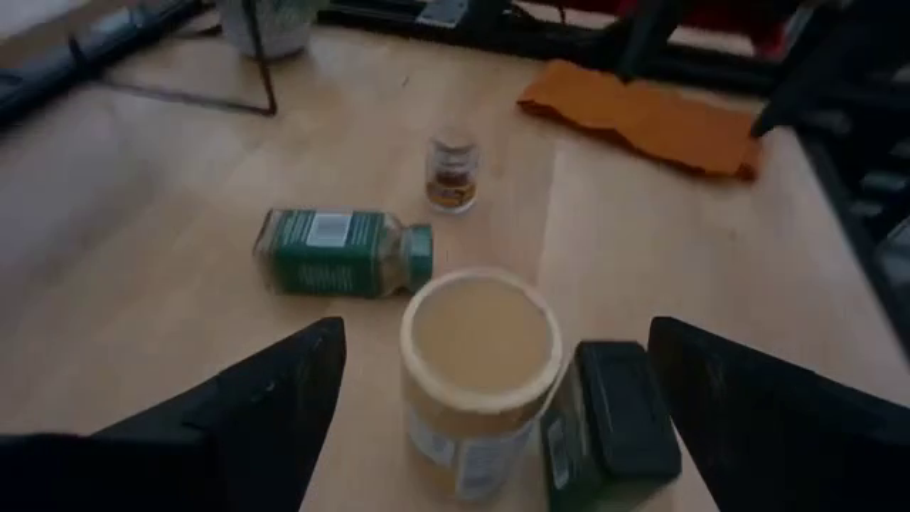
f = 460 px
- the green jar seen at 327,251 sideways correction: 9 centimetres left
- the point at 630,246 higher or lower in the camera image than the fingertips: higher
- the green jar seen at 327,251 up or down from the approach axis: down
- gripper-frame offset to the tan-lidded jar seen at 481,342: 0 centimetres left / 3 centimetres down / 5 centimetres forward
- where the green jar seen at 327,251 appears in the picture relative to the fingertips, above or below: above
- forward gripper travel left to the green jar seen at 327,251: 16 centimetres
